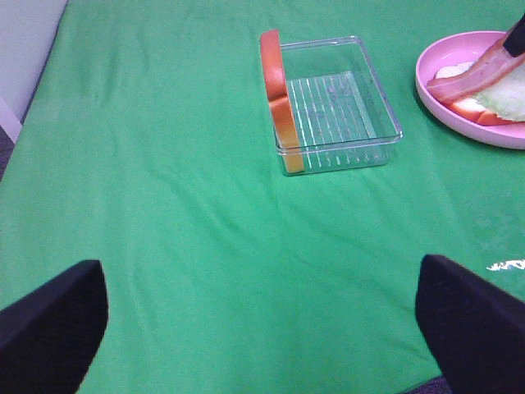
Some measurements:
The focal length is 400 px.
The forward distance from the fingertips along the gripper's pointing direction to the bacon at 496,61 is 14.2 inches.
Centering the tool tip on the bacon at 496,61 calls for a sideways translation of 10.4 inches to the right.
